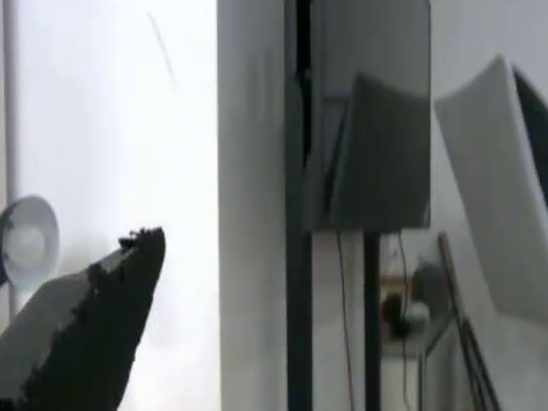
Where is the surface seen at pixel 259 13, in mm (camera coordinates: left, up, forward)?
(25, 284, 957)

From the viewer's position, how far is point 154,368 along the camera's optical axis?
90.6 cm

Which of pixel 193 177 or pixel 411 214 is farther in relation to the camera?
pixel 411 214

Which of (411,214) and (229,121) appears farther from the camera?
(411,214)

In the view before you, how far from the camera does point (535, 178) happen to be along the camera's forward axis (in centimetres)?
137.8

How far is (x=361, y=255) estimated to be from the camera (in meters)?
1.44

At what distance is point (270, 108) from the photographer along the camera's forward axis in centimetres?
98.9

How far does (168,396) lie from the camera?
889 millimetres

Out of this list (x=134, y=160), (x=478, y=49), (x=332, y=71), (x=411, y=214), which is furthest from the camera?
(x=478, y=49)

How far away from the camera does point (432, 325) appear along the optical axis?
2148 mm

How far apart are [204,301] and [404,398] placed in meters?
1.23

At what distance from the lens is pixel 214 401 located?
0.84 metres

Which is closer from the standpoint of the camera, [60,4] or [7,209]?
[7,209]

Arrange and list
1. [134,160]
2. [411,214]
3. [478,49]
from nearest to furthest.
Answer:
[134,160], [411,214], [478,49]

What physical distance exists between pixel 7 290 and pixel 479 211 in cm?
150.8

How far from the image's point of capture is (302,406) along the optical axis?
89.5cm

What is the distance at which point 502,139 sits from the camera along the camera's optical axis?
4.803 feet

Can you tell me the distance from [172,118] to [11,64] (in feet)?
1.50

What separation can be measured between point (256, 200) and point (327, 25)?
0.31 metres

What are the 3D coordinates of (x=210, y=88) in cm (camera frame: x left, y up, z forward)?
(10.8, 15.2, 85.2)

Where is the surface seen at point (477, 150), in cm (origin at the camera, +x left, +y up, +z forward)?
(-72.7, 15.0, 163.3)

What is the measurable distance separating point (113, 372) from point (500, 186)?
5.404ft

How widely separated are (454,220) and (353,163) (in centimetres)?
216.4
